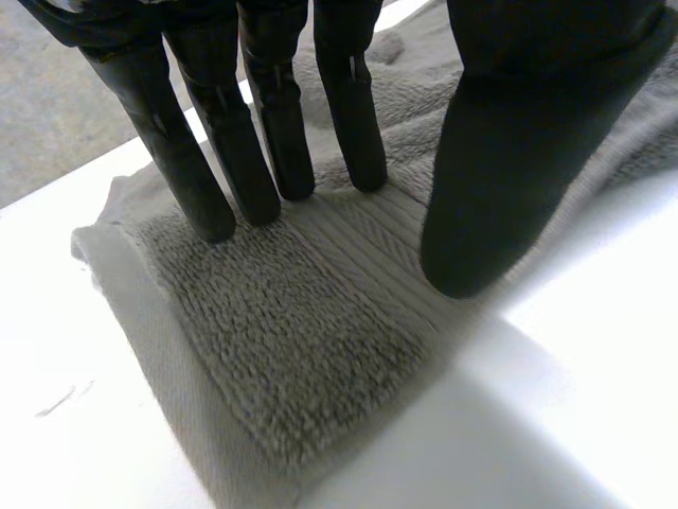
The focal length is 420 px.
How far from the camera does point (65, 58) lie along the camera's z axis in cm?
57.5

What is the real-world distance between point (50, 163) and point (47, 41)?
0.165 metres

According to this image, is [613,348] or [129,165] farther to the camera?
[129,165]

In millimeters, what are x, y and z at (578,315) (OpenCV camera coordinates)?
(157, 38, 272)

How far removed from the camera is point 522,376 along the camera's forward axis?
0.828 ft

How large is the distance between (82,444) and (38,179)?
1.584 ft

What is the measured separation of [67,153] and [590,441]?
0.718 m

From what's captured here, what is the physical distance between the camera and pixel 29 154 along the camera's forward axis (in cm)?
59.5

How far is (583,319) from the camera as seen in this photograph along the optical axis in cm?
26.9

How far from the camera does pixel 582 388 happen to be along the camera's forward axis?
242 mm

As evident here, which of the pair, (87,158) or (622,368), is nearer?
(622,368)

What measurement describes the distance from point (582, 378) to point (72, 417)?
13.93 inches

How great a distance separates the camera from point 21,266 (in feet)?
1.497

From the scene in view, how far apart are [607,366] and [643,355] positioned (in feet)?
0.074

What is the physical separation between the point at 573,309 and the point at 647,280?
2.23 inches

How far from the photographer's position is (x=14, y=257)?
47.5 cm

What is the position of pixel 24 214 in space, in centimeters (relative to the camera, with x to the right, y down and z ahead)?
(-42.5, -5.8, 55.6)

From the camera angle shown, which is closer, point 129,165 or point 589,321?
point 589,321

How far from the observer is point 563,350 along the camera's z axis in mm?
258

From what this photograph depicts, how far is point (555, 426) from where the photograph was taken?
0.759 ft

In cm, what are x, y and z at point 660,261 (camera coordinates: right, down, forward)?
(22.3, 0.2, 28.6)
